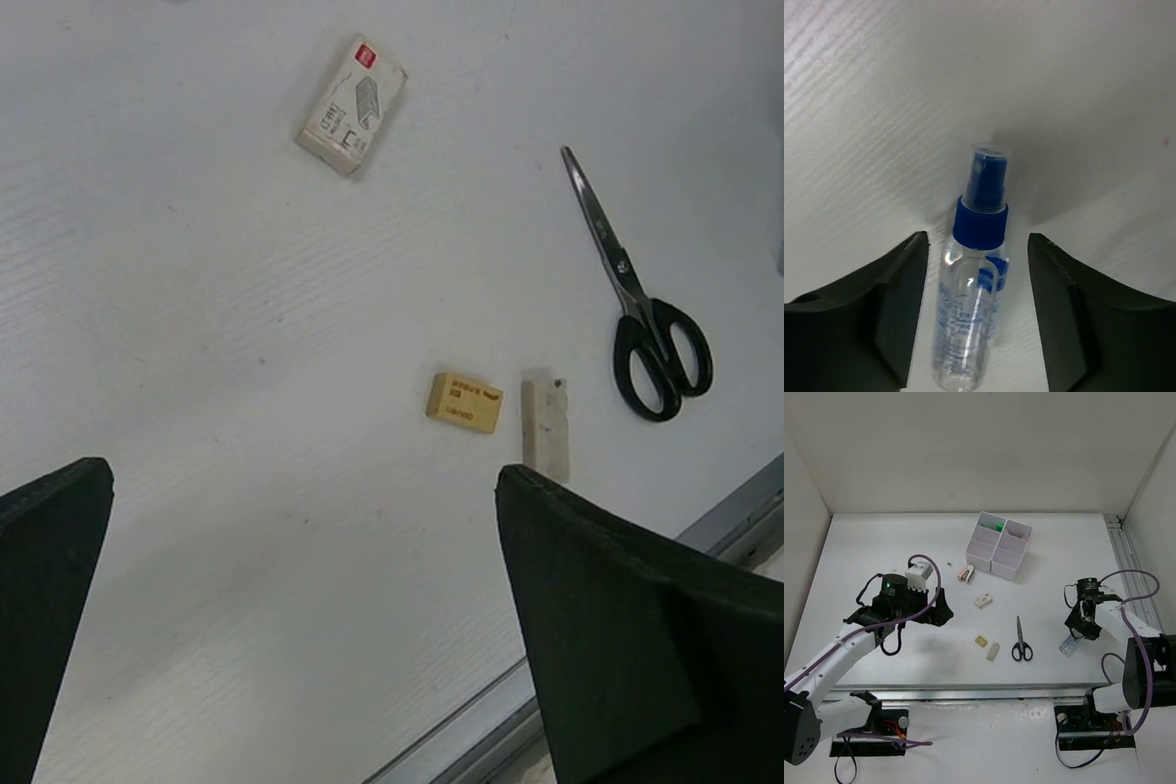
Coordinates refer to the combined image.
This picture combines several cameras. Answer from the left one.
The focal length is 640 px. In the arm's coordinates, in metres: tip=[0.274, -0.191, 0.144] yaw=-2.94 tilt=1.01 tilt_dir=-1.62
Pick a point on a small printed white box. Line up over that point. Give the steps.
Small printed white box: at (353, 107)
Going straight down, the gripper lands at: (199, 463)
Offset right in the picture ~ 0.059 m
Offset up in the picture ~ 0.155 m
Picture right, in the arm's axes = (cos(yaw), sin(yaw)) = (cos(-2.94), sin(-2.94)) = (-0.980, -0.200)
Picture up, in the arm's axes = (-sin(yaw), cos(yaw)) = (0.200, -0.980)
Move = offset right * picture right + offset up * picture up = 0.059 * (-0.980, -0.200) + 0.155 * (0.200, -0.980) = (-0.027, -0.164) m
Goal = tip + move = (0.274, -0.191) + (-0.027, -0.164) = (0.247, -0.355) m
Length of the move = sqrt((-0.027)**2 + (-0.164)**2) = 0.166 m
Lined up before the move (within 0.02 m)? 0.166 >= 0.02, so no
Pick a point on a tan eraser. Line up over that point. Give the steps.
Tan eraser: at (464, 401)
Going straight down, the gripper lands at: (199, 463)
Offset right in the picture ~ 0.120 m
Offset up in the picture ~ 0.029 m
Picture right, in the arm's axes = (cos(yaw), sin(yaw)) = (cos(-2.94), sin(-2.94)) = (-0.980, -0.200)
Picture up, in the arm's axes = (-sin(yaw), cos(yaw)) = (0.200, -0.980)
Move = offset right * picture right + offset up * picture up = 0.120 * (-0.980, -0.200) + 0.029 * (0.200, -0.980) = (-0.112, -0.052) m
Goal = tip + move = (0.274, -0.191) + (-0.112, -0.052) = (0.162, -0.243) m
Length of the move = sqrt((-0.112)**2 + (-0.052)**2) = 0.123 m
Lined up before the move (within 0.02 m)? 0.123 >= 0.02, so no
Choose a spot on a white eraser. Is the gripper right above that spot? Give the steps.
White eraser: at (542, 429)
Going straight down, the gripper lands at: (199, 463)
Offset right in the picture ~ 0.166 m
Offset up in the picture ~ 0.016 m
Picture right, in the arm's axes = (cos(yaw), sin(yaw)) = (cos(-2.94), sin(-2.94)) = (-0.980, -0.200)
Picture up, in the arm's axes = (-sin(yaw), cos(yaw)) = (0.200, -0.980)
Move = offset right * picture right + offset up * picture up = 0.166 * (-0.980, -0.200) + 0.016 * (0.200, -0.980) = (-0.159, -0.049) m
Goal = tip + move = (0.274, -0.191) + (-0.159, -0.049) = (0.115, -0.240) m
Length of the move = sqrt((-0.159)**2 + (-0.049)**2) = 0.166 m
Lined up (within 0.02 m)? 0.166 >= 0.02, so no
